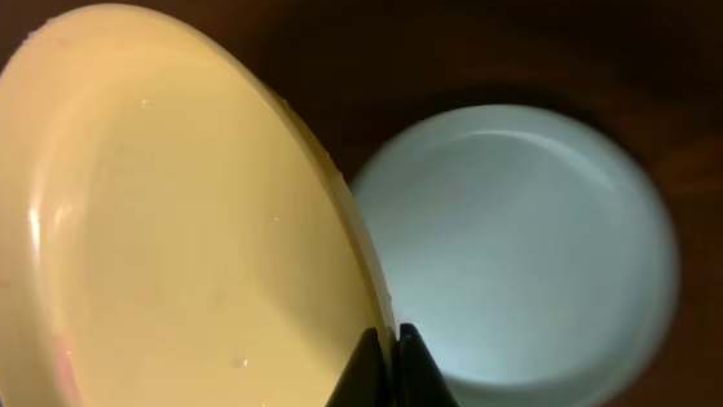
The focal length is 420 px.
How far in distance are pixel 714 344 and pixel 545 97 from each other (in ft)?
0.562

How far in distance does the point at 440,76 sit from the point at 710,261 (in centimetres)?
19.1

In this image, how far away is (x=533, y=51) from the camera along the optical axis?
25.4 cm

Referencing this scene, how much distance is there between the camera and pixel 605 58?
0.244m

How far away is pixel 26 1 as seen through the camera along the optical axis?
0.355 m

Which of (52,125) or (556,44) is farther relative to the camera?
(556,44)

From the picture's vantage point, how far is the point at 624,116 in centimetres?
24.0

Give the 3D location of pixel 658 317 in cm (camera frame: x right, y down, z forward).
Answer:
(17.0, 6.5, 22.9)

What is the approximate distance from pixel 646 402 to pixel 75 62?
0.321 meters

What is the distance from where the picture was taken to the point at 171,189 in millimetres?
155

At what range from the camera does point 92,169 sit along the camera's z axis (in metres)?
0.164

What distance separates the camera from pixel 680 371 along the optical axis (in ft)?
0.756

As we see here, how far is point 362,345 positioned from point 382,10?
0.829 feet

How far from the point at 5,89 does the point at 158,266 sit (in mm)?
77

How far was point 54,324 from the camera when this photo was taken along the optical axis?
0.591 ft

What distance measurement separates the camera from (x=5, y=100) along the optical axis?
147mm

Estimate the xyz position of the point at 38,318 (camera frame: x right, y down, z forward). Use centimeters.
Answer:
(-13.5, 4.8, 17.9)

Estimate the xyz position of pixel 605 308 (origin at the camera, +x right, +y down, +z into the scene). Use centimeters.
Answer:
(14.3, 6.1, 23.8)

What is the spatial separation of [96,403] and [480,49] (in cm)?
27.2

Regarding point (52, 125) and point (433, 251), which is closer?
point (52, 125)

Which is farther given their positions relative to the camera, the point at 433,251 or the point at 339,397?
the point at 433,251

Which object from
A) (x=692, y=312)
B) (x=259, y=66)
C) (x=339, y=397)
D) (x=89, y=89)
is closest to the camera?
(x=339, y=397)

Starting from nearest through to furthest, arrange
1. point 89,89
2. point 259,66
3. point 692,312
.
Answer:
point 89,89 → point 692,312 → point 259,66
